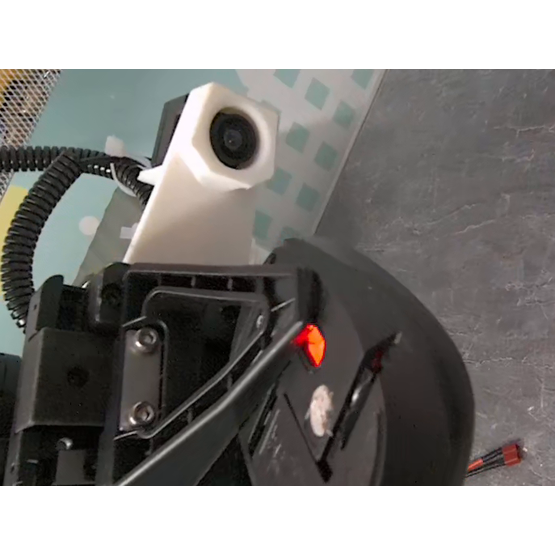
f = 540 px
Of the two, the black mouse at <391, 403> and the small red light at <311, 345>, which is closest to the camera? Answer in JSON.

{"estimate": "black mouse"}

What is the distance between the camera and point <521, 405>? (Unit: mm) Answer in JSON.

{"estimate_mm": 382}

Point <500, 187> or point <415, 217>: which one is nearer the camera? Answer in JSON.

{"estimate": "point <500, 187>"}

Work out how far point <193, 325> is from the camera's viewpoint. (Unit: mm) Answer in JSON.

{"estimate_mm": 183}

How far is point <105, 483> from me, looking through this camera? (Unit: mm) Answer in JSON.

{"estimate_mm": 168}

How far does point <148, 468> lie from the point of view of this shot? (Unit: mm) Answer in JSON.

{"estimate_mm": 159}

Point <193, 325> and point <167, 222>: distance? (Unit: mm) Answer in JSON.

{"estimate_mm": 53}

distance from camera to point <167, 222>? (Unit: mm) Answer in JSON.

{"estimate_mm": 222}

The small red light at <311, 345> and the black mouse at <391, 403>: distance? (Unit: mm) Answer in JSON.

{"estimate_mm": 32}

